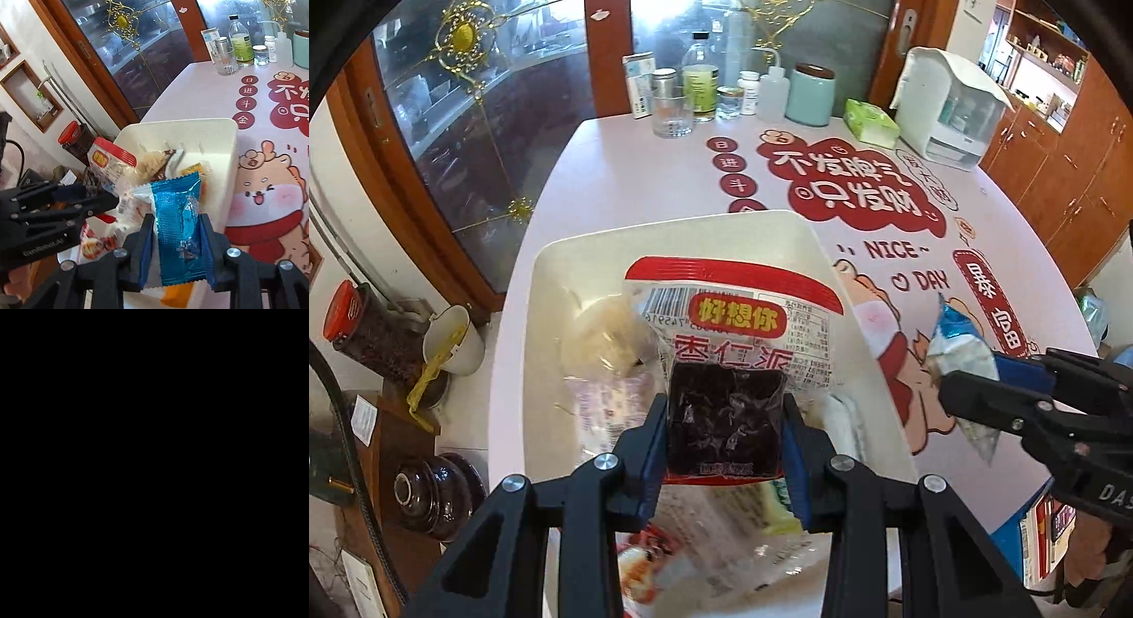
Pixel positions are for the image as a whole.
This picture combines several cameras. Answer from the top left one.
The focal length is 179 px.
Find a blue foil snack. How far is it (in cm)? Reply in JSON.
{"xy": [179, 220], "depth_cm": 10.9}
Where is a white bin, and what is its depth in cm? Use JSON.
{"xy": [221, 135], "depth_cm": 30.1}
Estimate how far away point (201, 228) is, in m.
0.105
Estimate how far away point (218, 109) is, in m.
0.433
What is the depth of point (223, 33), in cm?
52.3
